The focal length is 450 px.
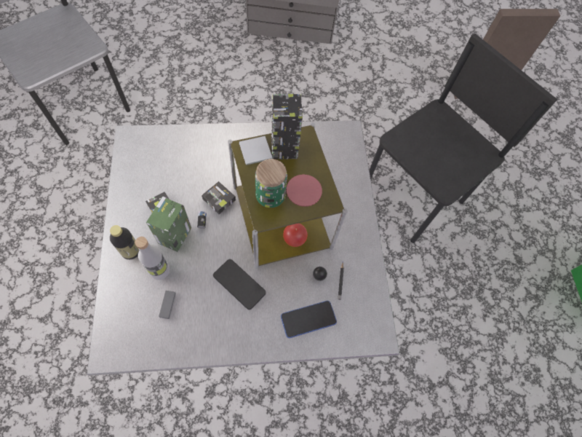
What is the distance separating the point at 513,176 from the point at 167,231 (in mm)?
2083

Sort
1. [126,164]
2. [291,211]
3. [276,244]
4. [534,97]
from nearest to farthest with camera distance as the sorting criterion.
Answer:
[291,211], [276,244], [126,164], [534,97]

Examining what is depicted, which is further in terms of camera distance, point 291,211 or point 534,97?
point 534,97

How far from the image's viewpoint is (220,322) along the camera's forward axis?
131.2cm

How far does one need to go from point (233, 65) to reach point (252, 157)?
5.748 ft

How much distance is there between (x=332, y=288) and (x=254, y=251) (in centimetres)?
28.4

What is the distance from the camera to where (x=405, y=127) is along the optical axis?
2080mm

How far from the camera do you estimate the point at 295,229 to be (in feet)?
4.480

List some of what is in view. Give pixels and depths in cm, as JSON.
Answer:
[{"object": "box", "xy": [169, 223], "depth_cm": 126.1}, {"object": "phone", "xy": [308, 319], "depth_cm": 132.1}, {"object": "jar", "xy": [270, 183], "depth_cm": 107.0}]

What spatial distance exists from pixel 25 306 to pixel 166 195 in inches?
45.61

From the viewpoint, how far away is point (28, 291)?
211.9cm

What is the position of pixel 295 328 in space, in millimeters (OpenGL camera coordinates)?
(12, -319, -1308)

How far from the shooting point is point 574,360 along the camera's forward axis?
212.4 cm

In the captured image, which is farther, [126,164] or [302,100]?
[302,100]

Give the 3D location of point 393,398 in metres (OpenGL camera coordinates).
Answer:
(0.457, -0.805, -2.006)

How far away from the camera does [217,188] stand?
146.7 centimetres

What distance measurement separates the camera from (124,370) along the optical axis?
1241mm

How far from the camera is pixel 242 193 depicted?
1.487 m
